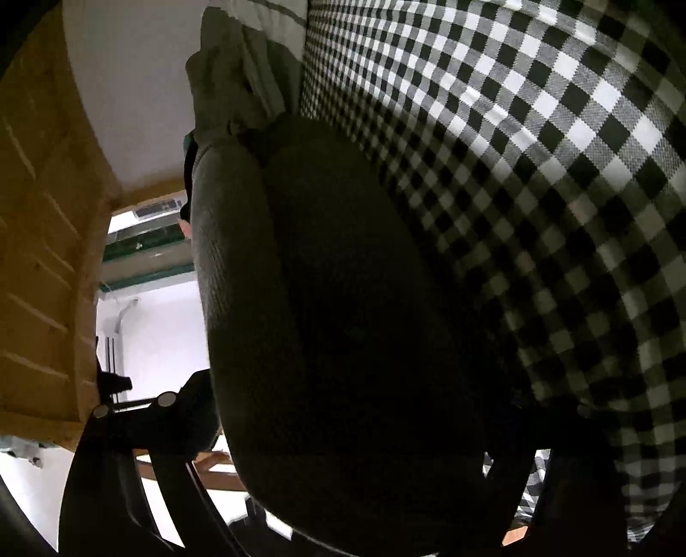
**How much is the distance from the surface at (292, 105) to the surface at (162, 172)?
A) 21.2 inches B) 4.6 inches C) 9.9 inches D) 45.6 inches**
D

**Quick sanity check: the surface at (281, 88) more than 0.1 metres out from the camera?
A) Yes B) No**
A

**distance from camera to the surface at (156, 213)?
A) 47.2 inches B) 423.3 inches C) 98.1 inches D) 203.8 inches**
A

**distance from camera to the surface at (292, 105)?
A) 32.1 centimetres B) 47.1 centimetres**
A

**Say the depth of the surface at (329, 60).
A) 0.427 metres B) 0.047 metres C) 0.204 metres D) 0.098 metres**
C

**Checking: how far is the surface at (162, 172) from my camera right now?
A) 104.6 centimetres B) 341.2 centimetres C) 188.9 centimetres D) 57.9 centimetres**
A

